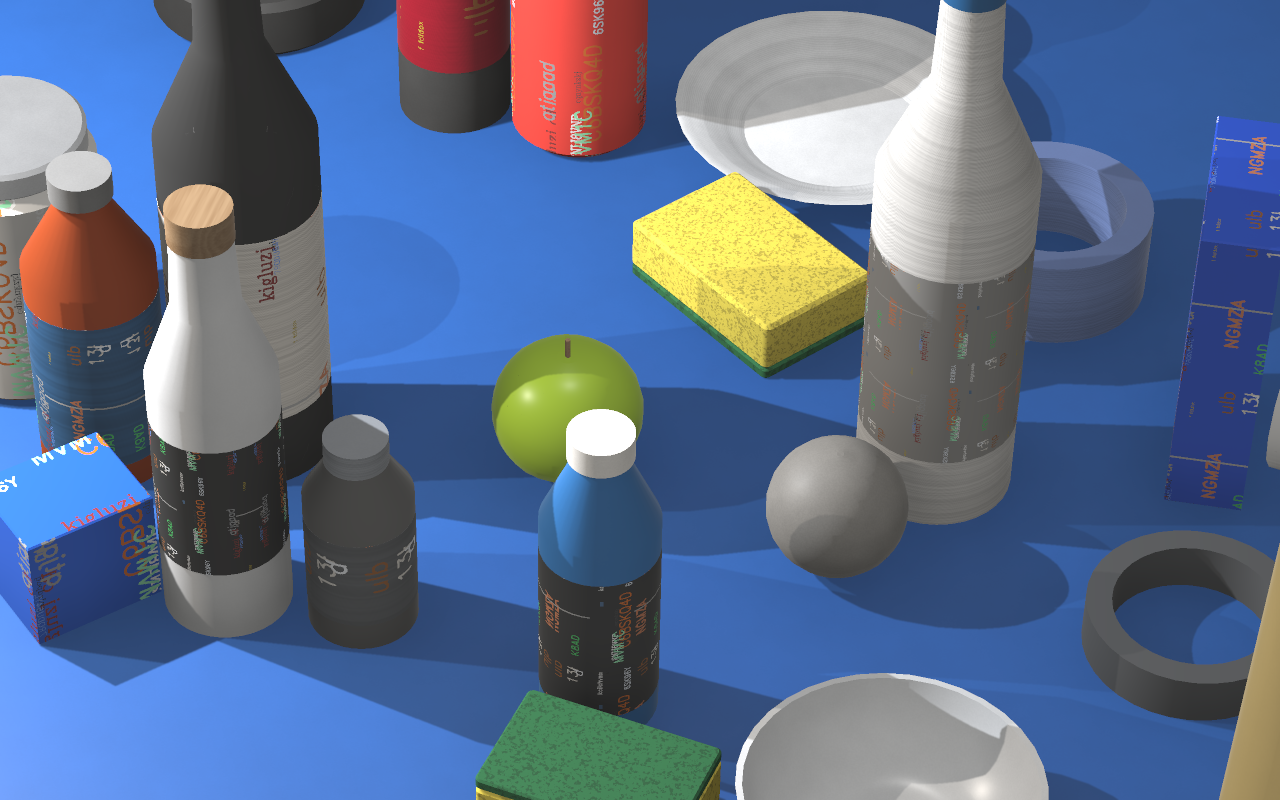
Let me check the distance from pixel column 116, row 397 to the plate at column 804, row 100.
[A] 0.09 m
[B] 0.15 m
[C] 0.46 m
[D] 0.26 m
C
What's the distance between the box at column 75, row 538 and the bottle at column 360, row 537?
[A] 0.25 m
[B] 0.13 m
B
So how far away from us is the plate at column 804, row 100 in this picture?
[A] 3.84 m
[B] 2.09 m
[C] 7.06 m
B
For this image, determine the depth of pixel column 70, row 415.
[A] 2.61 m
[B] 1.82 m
B
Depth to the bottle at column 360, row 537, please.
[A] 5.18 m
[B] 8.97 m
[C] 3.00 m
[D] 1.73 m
D
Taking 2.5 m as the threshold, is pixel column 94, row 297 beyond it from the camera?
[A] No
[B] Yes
A
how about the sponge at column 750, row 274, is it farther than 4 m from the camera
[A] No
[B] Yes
A
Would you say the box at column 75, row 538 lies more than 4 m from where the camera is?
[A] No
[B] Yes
A
